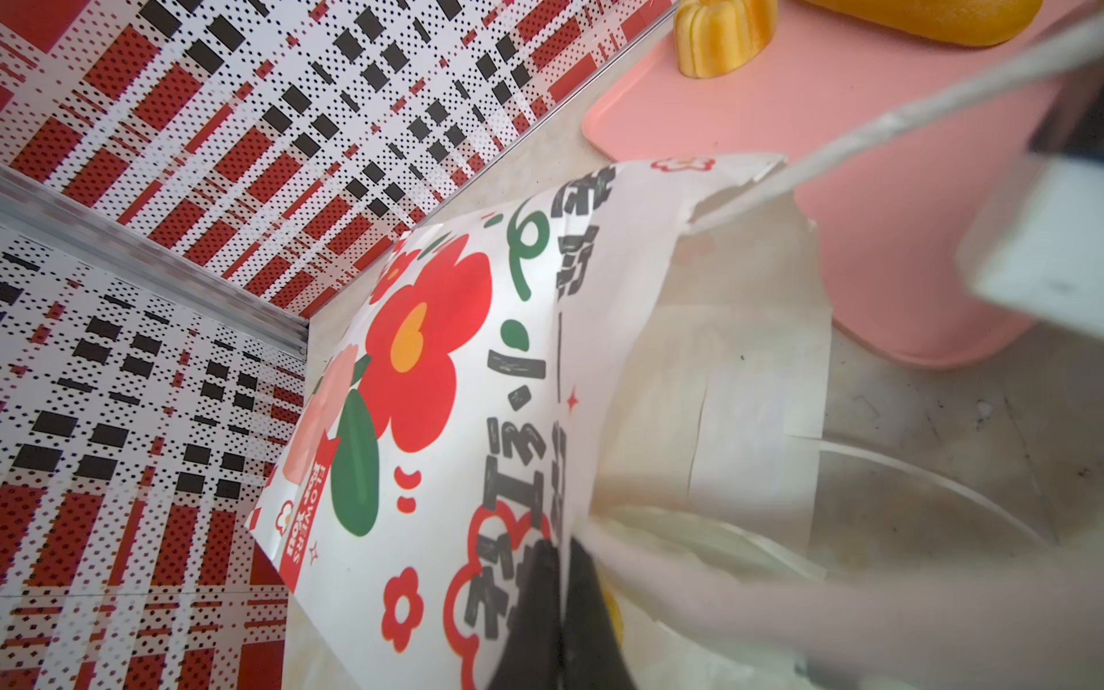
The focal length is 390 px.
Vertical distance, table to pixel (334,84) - 0.152 m
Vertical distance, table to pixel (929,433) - 0.000 m
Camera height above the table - 0.246 m
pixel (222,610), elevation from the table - 0.015 m
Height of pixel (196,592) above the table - 0.038 m
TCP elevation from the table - 0.151 m
